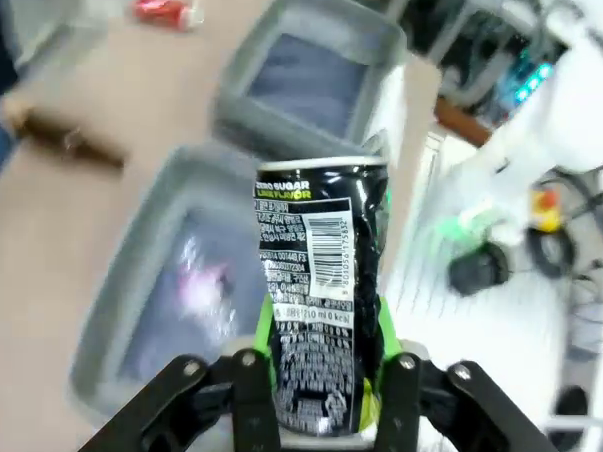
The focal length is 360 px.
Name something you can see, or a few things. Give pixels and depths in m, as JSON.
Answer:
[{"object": "black can", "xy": [320, 236], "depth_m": 0.118}]

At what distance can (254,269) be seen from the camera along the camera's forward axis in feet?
1.442

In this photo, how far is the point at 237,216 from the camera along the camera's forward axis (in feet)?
1.416

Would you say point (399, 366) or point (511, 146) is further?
point (511, 146)

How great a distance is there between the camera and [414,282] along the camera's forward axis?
640 millimetres

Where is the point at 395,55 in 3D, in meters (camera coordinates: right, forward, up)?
(0.152, 0.531, 0.276)

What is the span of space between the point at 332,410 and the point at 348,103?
520 mm

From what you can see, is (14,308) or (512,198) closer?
(14,308)

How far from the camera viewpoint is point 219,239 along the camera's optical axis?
0.446 m

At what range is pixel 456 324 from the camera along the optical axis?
2.073ft

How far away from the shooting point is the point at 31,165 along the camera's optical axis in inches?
16.85

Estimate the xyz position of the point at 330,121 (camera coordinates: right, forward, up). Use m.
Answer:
(0.045, 0.548, 0.162)

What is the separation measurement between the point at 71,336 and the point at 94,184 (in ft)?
0.674

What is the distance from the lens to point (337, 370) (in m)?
0.126

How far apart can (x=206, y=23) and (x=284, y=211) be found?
24.19 inches

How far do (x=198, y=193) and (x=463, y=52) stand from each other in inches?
66.68

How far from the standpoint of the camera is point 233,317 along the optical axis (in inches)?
16.38

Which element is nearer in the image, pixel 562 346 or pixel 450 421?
pixel 450 421
